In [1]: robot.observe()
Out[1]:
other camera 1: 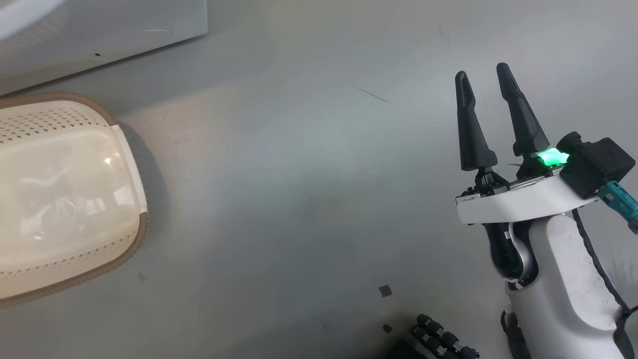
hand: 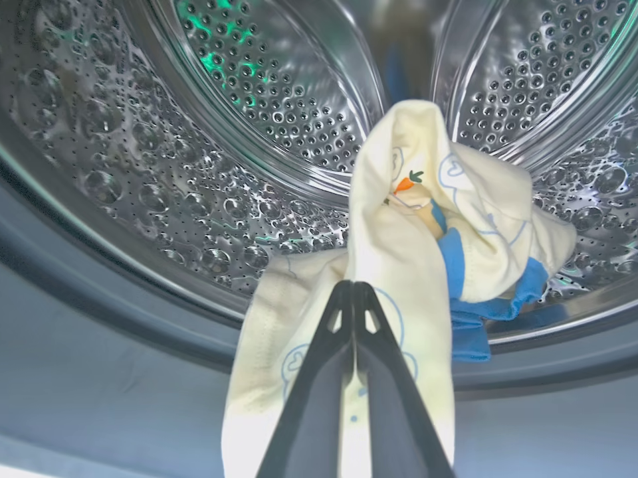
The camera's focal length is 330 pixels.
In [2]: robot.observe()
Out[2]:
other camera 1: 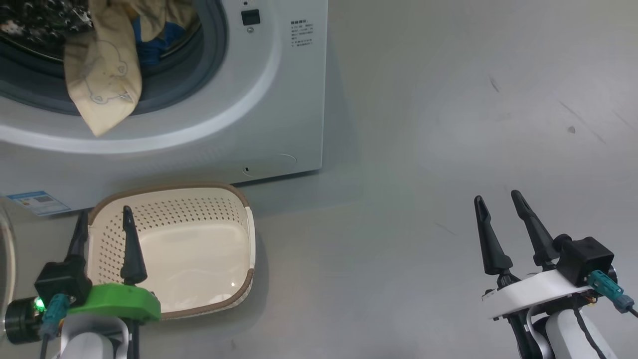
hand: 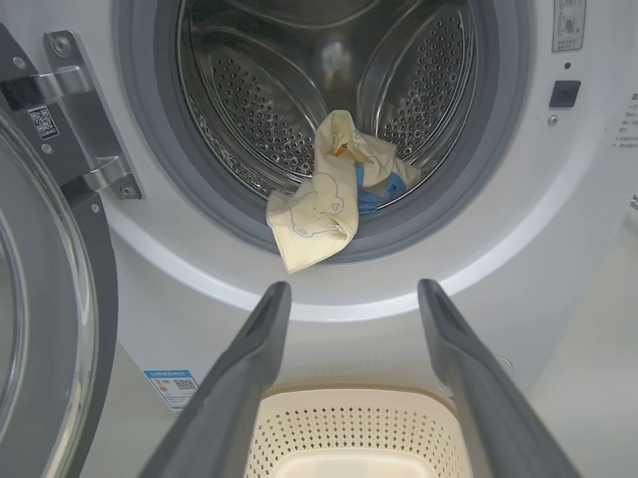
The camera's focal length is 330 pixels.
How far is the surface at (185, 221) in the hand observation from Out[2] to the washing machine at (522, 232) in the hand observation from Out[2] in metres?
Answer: ~0.329 m
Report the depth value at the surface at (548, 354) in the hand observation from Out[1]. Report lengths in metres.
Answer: ~0.147 m
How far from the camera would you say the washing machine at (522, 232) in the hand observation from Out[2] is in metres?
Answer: ~0.302 m
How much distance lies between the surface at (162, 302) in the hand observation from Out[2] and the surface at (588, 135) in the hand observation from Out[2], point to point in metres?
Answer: ~0.438 m
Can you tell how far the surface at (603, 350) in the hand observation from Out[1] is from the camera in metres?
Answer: ~0.130 m
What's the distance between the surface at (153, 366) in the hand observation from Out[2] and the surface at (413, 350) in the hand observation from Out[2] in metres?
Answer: ~0.331 m
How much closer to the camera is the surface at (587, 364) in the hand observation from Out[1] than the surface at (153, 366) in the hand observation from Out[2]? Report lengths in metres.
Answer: 0.293 m
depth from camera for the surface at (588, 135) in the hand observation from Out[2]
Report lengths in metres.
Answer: ~0.252 m
